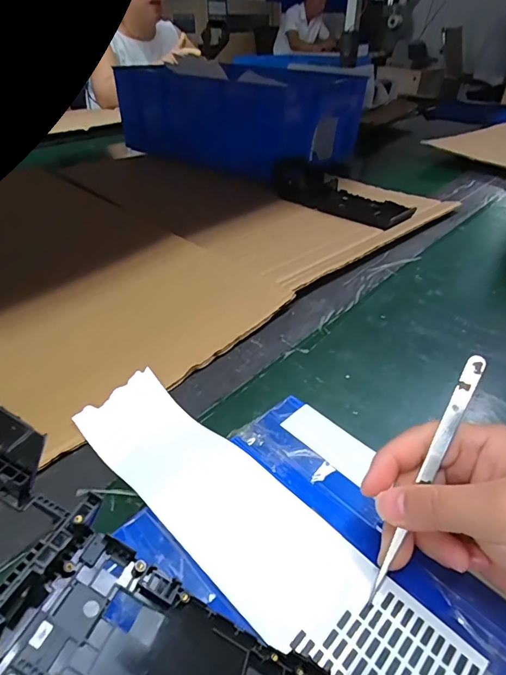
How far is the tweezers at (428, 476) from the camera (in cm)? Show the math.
Opposite edges: (480, 355), (366, 605)
True size across the line of sight ≈ 14.0 cm
Size in pixels = √((480 − 366)² + (605 − 355)²) = 275 px
Focal length ≈ 420 px
Distance from the camera = focal length × true size / size in pixels = 420 × 14.0 / 275 = 21.4 cm
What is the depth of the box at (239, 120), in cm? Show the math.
Opposite edges: (119, 111), (360, 124)
True size across the line of sight ≈ 46.6 cm
Size in pixels = √((360 − 119)² + (124 − 111)²) = 241 px
Distance from the camera = focal length × true size / size in pixels = 420 × 46.6 / 241 = 81.2 cm
